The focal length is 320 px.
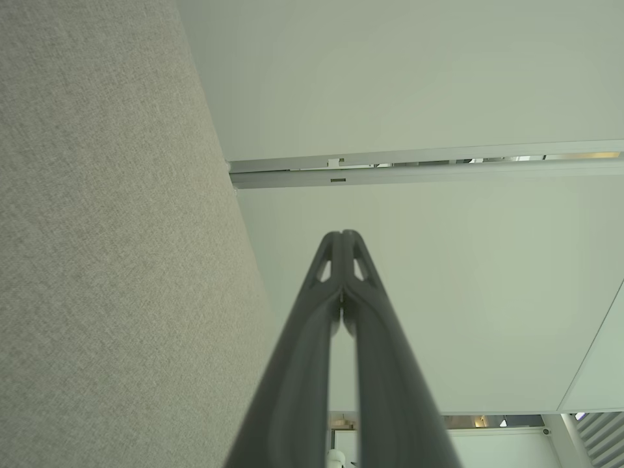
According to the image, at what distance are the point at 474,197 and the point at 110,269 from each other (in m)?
0.663

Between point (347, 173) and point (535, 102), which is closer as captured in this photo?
point (535, 102)

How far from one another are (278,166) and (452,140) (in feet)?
1.187

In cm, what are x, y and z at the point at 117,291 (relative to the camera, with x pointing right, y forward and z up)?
(-12.9, 21.5, -3.8)

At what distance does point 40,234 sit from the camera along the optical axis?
165mm

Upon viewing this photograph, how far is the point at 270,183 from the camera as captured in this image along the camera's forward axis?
721 mm

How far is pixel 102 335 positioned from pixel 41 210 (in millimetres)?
85

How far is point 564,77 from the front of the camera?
489mm

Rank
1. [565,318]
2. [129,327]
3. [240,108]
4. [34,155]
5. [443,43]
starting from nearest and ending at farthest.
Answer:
[34,155], [129,327], [443,43], [240,108], [565,318]

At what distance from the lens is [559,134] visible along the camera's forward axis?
54.2 cm

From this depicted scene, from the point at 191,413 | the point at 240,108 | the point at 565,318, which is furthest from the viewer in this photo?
the point at 565,318

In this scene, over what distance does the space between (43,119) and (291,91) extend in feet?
1.663

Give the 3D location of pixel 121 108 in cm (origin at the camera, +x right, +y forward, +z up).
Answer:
(-13.2, 22.0, 8.8)

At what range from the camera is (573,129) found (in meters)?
0.532

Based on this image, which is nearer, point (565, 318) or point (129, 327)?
point (129, 327)

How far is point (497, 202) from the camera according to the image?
0.639m

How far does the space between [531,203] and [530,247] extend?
11.7 centimetres

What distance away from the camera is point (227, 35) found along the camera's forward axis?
0.564 metres

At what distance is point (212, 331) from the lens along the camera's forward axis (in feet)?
1.136

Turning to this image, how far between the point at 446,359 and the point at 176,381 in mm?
878

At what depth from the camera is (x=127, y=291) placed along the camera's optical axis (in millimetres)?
224

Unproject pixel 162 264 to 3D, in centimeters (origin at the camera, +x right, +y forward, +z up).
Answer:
(-12.1, 26.2, -2.4)
